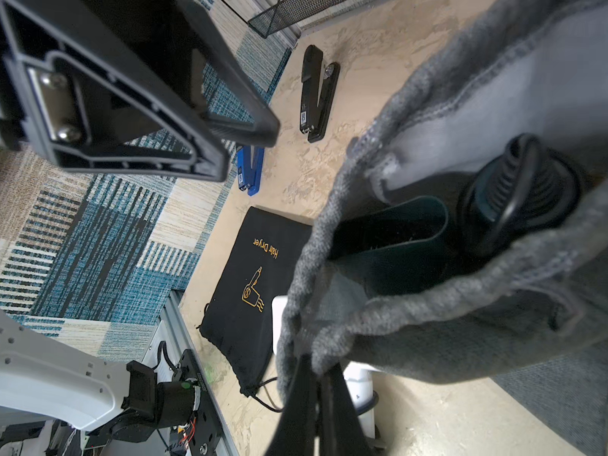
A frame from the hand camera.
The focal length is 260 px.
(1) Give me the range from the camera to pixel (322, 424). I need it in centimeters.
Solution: 6.9 centimeters
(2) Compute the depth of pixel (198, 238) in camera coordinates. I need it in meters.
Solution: 0.739 meters
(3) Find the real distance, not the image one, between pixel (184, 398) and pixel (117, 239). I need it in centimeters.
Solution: 38.6 centimeters
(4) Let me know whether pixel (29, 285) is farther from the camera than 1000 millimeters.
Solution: no
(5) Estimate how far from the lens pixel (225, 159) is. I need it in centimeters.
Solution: 11.9 centimeters
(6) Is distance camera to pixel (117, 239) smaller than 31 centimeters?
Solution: no
